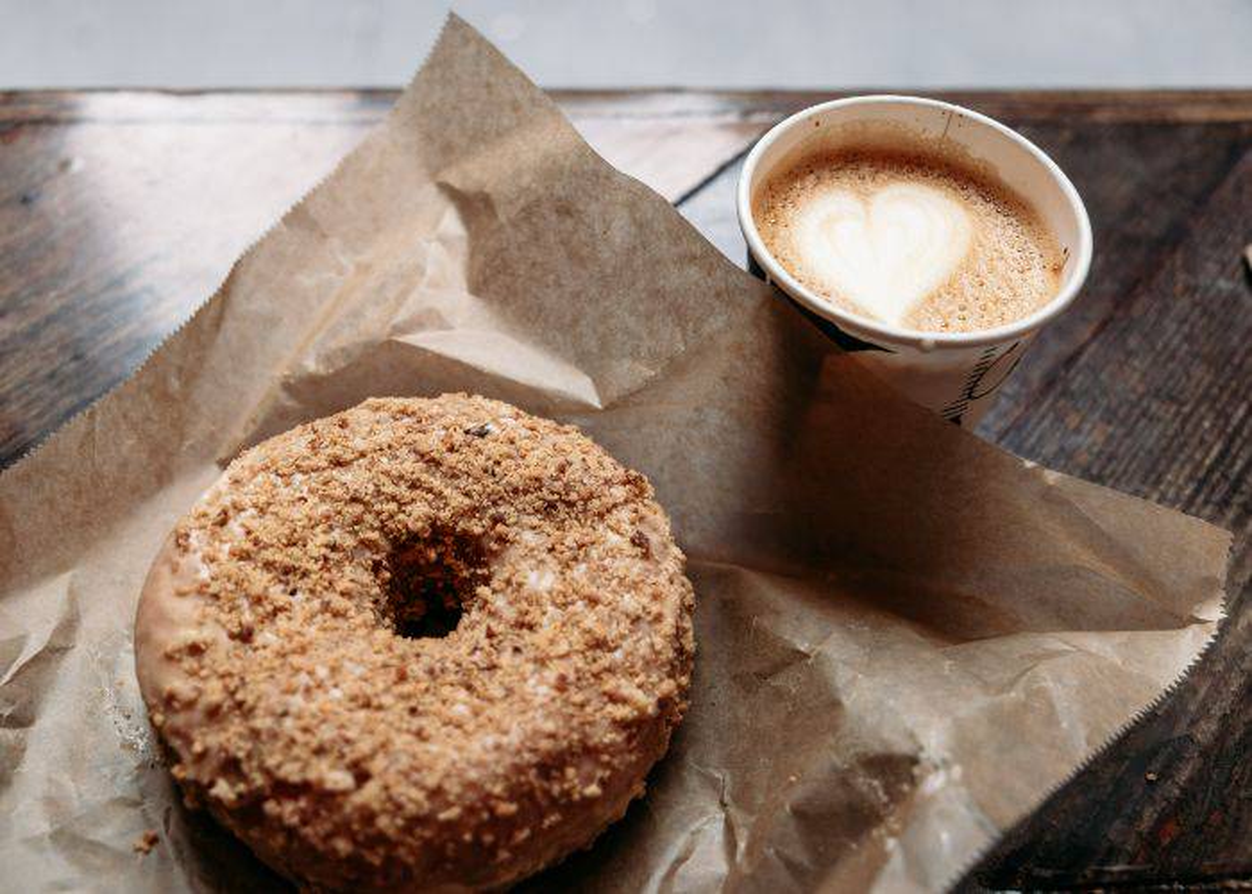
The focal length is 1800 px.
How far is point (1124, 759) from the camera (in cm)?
39.9
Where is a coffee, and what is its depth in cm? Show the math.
Pixel: (907, 240)
Endpoints: (757, 201), (1057, 276)
Size in pixels = √((1057 − 757)² + (276 − 201)²) = 309 px
Real size ≈ 6.9 cm
Depth = focal length × real size ÷ size in pixels = 1800 × 6.9 ÷ 309 = 40.2 cm
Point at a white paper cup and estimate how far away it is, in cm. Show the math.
Pixel: (913, 351)
Endpoints: (834, 104), (1009, 372)
Size in pixels = √((1009 − 834)² + (372 − 104)²) = 320 px
Real size ≈ 7.0 cm
Depth = focal length × real size ÷ size in pixels = 1800 × 7.0 ÷ 320 = 39.4 cm
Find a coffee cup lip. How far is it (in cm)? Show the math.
Pixel: (889, 329)
Endpoints: (735, 193), (1086, 276)
Size in pixels = √((1086 − 735)² + (276 − 193)²) = 361 px
Real size ≈ 7.4 cm
Depth = focal length × real size ÷ size in pixels = 1800 × 7.4 ÷ 361 = 36.9 cm
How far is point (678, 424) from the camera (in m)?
0.412
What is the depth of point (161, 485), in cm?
41.3
